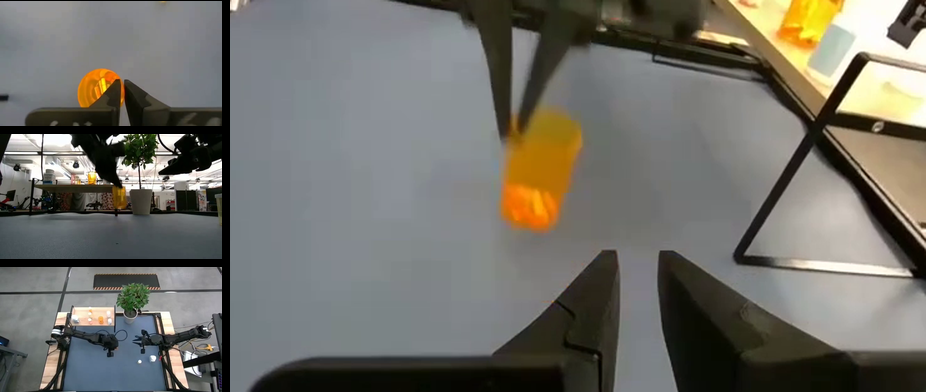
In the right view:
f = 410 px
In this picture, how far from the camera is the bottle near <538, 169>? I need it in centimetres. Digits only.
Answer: 23.8
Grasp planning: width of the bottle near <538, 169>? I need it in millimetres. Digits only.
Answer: 39
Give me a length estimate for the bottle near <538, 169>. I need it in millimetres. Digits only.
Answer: 73
